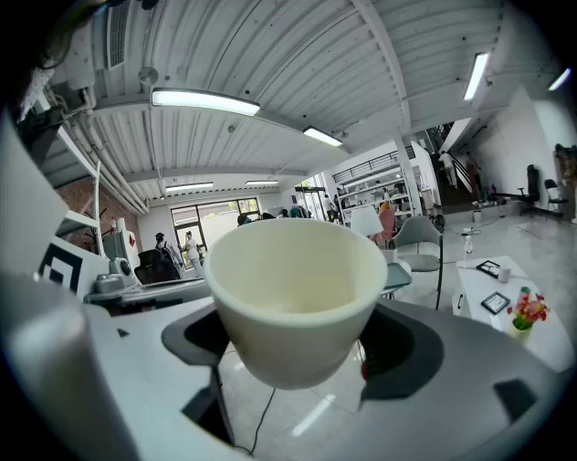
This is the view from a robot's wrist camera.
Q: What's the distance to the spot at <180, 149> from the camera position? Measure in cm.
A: 199.5 centimetres
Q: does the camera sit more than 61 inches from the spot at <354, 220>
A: no
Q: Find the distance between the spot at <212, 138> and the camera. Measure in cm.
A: 207.4 centimetres
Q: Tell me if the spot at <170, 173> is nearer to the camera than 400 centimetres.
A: yes
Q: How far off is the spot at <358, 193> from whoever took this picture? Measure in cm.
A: 373.2 centimetres
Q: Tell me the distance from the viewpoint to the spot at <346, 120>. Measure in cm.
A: 234.9 centimetres
